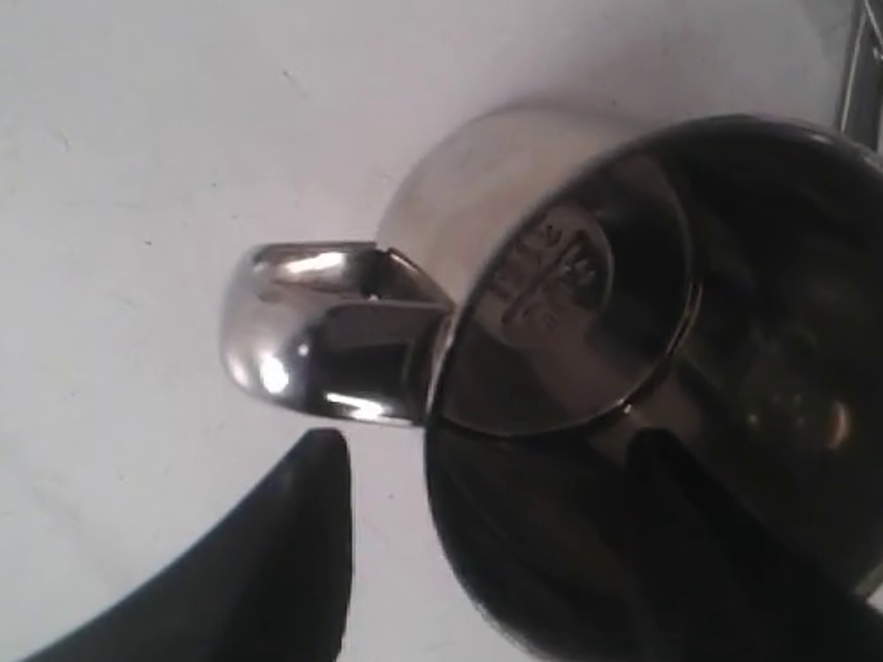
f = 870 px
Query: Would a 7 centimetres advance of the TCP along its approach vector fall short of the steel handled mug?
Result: no
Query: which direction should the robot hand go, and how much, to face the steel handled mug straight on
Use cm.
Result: right 4.9 centimetres; up 0.8 centimetres
